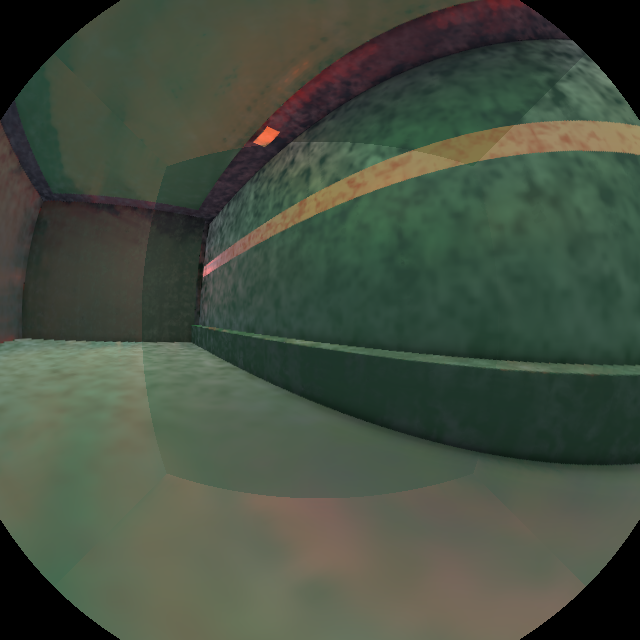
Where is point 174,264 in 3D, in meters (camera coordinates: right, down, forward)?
(-0.842, -0.321, 1.102)

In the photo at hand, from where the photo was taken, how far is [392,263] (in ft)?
1.183

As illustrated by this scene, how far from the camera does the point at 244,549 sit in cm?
8.4

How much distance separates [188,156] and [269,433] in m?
0.954

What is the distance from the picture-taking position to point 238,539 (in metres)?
0.091

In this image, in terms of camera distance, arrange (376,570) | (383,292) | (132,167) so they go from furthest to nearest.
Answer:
1. (132,167)
2. (383,292)
3. (376,570)

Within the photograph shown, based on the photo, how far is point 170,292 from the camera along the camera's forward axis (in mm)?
1095

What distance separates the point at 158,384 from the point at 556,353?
678mm

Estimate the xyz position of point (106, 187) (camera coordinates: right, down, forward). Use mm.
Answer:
(-1036, -643, 612)

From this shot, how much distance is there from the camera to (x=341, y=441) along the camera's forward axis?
247 mm

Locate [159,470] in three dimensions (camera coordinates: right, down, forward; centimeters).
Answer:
(-15.0, 14.0, 14.1)

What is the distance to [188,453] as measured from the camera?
0.600 feet

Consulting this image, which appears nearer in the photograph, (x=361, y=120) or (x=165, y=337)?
(x=361, y=120)

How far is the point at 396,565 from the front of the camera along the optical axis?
72 mm

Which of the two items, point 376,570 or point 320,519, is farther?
point 320,519

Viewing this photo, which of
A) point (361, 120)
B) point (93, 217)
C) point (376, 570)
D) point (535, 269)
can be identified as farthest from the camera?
point (93, 217)

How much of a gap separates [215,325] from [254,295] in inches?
17.46

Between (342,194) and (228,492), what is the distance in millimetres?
533

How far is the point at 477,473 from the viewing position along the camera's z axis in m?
0.148

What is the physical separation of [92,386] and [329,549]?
494 millimetres

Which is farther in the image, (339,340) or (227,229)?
(227,229)

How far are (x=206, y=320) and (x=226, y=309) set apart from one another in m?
0.347

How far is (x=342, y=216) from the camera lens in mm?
445
